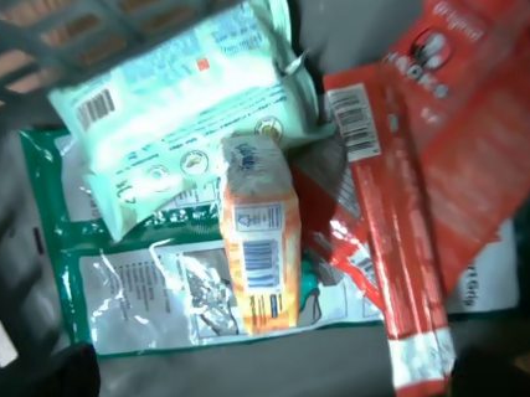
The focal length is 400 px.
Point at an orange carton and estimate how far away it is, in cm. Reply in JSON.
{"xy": [262, 236], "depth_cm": 14.6}
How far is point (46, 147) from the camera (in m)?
0.219
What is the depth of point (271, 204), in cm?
13.9
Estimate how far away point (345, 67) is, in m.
0.211
